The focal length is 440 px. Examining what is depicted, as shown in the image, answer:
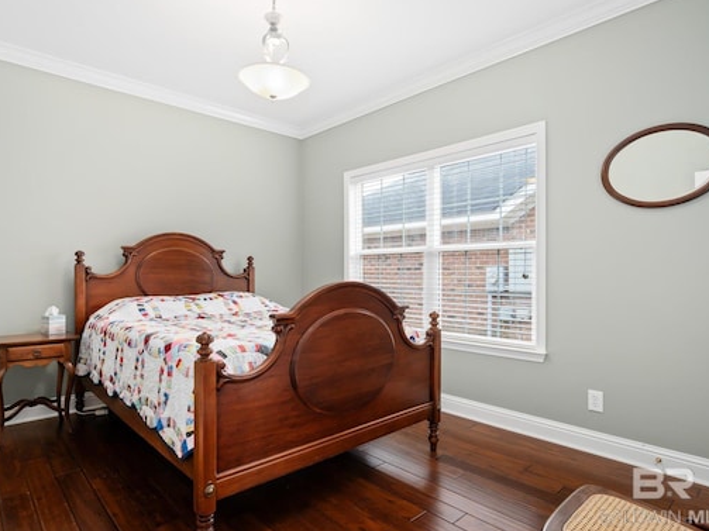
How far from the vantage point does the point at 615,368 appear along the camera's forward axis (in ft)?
8.80

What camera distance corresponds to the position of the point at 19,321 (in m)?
2.94

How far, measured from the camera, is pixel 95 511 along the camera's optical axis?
1911 millimetres

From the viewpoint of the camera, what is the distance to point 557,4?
2675mm

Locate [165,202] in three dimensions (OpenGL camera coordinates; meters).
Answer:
(-1.65, 0.55, -3.72)

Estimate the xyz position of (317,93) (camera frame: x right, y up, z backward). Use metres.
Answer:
(-0.33, 1.51, -3.84)

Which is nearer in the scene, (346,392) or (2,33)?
(346,392)

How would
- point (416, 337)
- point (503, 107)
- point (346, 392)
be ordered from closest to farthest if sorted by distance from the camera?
point (346, 392), point (416, 337), point (503, 107)

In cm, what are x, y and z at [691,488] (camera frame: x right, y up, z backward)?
(168, -111, -235)

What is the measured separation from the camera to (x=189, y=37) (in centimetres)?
284

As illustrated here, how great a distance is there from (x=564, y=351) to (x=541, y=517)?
1.15m

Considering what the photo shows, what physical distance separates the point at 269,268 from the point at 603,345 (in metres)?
2.97

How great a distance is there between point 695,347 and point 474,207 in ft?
5.08

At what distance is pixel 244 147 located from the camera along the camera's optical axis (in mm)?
4314

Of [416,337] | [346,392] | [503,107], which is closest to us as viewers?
[346,392]

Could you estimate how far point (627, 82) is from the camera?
2.62 m

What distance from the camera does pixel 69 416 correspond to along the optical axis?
3.03 meters

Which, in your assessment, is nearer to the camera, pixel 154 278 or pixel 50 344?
pixel 50 344

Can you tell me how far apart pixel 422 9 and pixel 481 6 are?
346 millimetres

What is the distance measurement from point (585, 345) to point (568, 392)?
0.32 metres

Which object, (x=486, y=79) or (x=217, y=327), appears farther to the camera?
(x=486, y=79)

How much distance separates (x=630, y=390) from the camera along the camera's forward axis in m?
2.63

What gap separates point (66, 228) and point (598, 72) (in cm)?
374
